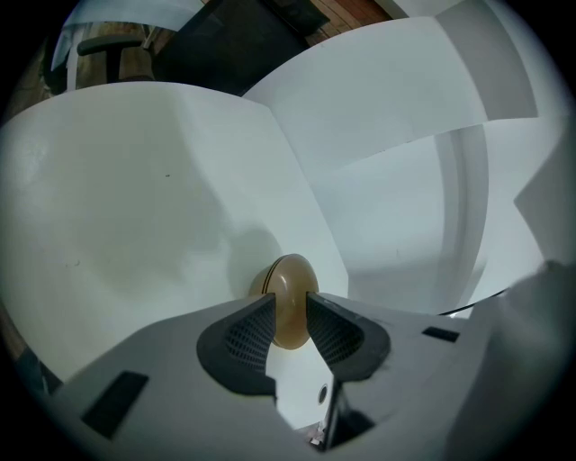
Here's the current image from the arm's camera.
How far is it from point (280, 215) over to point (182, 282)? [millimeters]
197 mm
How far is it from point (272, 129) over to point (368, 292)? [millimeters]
1090 mm
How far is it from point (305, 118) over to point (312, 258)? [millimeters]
403 mm
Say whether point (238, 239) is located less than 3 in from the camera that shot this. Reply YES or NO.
NO
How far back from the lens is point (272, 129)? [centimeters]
32.7 cm
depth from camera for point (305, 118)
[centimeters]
33.5 cm
